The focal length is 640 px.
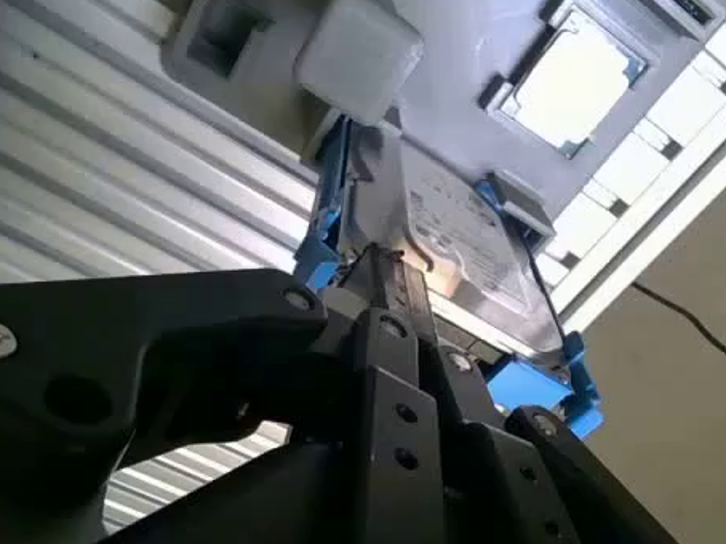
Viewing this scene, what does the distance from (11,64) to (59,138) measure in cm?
3.9

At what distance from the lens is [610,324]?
1.47 m

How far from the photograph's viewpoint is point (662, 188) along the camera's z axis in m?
0.34

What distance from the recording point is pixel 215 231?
35.6cm

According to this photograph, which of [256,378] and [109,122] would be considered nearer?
[256,378]

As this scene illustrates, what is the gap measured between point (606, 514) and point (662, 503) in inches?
78.11

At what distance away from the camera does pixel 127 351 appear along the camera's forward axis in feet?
0.26

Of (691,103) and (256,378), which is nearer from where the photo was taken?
(256,378)

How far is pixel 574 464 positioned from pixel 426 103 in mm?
238

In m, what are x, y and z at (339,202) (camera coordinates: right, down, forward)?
(-0.008, -0.023, 0.217)

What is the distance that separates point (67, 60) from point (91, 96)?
1.9cm

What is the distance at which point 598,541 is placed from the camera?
0.10 meters

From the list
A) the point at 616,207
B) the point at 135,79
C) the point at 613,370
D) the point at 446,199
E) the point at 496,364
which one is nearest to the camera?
the point at 496,364

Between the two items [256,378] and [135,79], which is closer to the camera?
[256,378]

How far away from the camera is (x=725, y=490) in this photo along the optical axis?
69.43 inches

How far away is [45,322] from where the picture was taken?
0.256 feet

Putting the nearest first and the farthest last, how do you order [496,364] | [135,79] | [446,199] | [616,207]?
[496,364] → [446,199] → [135,79] → [616,207]

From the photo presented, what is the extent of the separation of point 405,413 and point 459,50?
24.5cm

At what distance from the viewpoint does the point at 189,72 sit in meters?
0.31

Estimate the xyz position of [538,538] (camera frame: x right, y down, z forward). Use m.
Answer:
(0.022, 0.034, 0.078)

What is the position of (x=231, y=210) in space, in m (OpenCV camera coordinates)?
(-0.072, -0.033, 0.350)

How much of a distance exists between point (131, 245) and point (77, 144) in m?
0.06

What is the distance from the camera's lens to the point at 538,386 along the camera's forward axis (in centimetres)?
21.2
